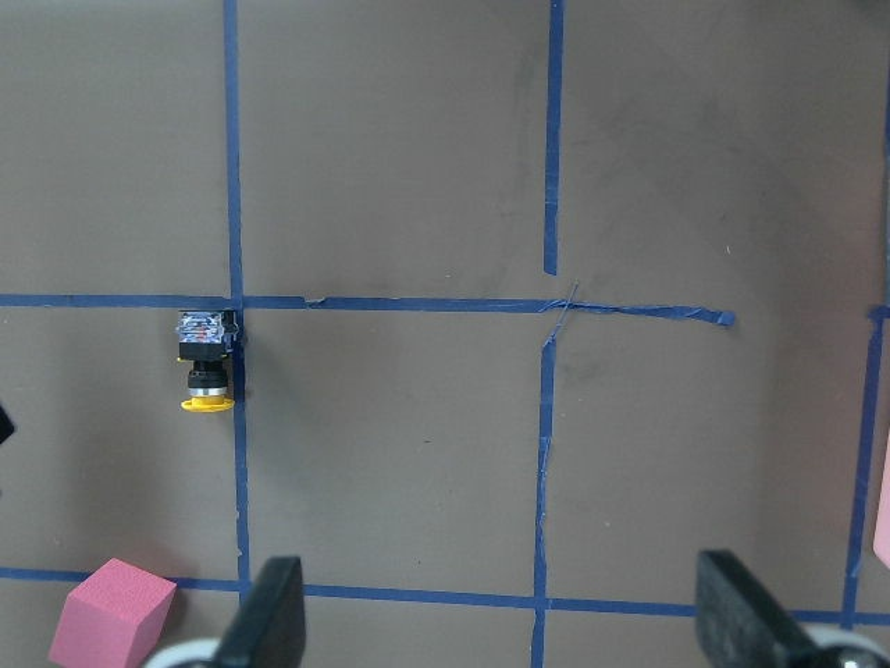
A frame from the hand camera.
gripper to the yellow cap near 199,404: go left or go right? Left
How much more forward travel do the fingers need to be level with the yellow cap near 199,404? 32.2 centimetres
